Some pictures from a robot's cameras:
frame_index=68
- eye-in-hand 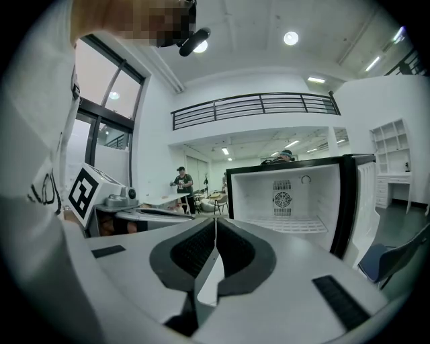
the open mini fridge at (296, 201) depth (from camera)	0.4 m
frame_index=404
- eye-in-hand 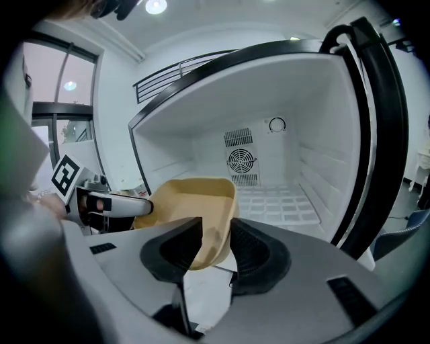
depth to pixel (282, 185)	0.3 m
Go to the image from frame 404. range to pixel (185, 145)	0.4 m
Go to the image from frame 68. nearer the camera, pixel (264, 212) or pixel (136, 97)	pixel (264, 212)
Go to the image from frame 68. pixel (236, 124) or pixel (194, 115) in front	pixel (236, 124)
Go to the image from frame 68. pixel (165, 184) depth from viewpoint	3.1 m
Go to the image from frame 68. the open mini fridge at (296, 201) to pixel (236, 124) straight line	2.8 m
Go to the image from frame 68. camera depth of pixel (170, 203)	2.5 m
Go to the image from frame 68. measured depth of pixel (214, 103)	3.1 m
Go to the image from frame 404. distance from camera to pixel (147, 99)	2.3 m
